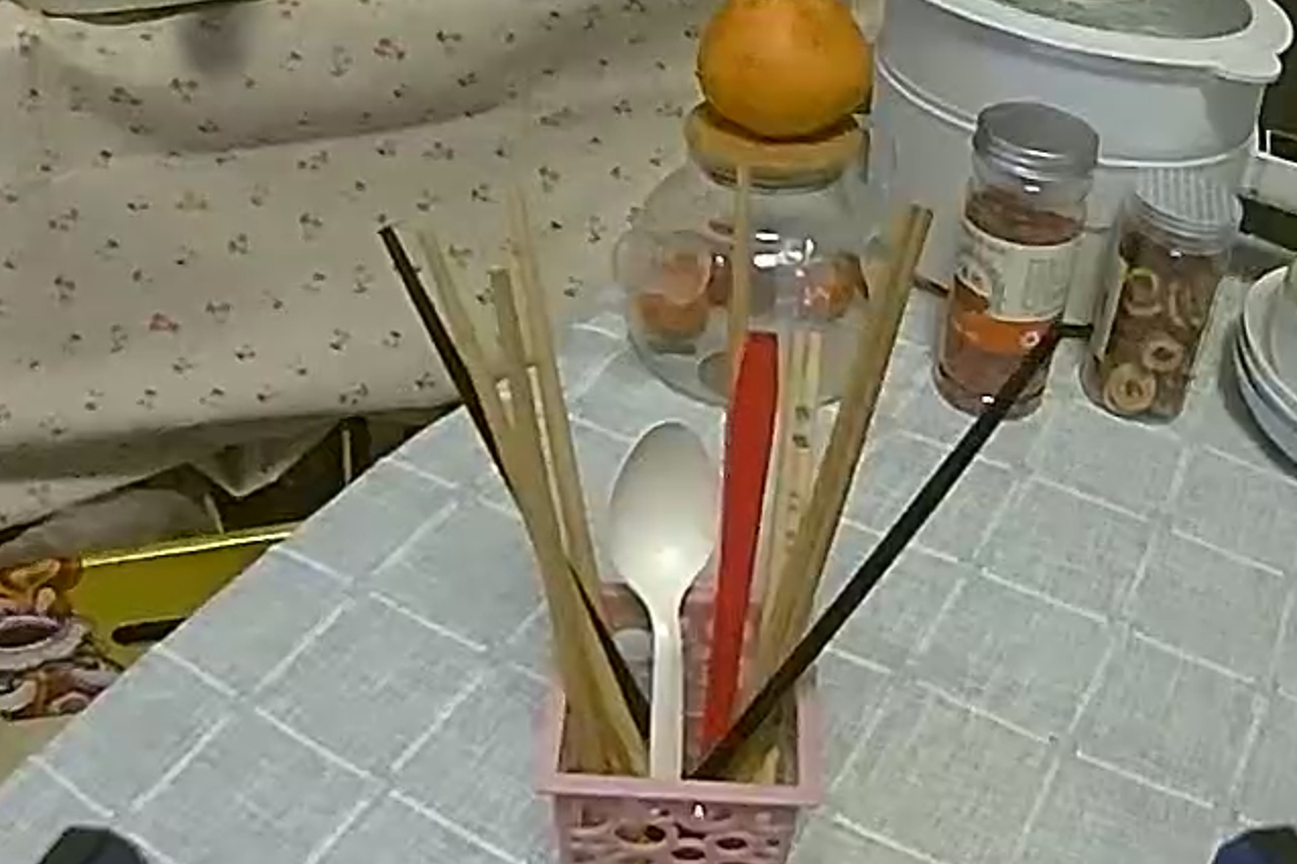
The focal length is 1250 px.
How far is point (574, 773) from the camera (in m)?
0.354
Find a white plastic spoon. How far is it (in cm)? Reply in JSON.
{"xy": [667, 488], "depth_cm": 35.7}
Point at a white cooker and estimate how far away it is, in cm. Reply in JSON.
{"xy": [1141, 39], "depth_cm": 54.9}
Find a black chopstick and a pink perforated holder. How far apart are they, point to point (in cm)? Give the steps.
Black chopstick: at (633, 700), depth ≈ 37.7 cm
Pink perforated holder: at (655, 856), depth ≈ 35.7 cm
Offset across the image ≈ 4.4 cm
Depth offset = 37.7 - 35.7 = 2.0 cm
Distance = √(offset across the image² + depth offset²) = √(4.4² + 2.0²) = 4.8 cm
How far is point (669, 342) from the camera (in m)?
0.630
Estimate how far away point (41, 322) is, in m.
0.669
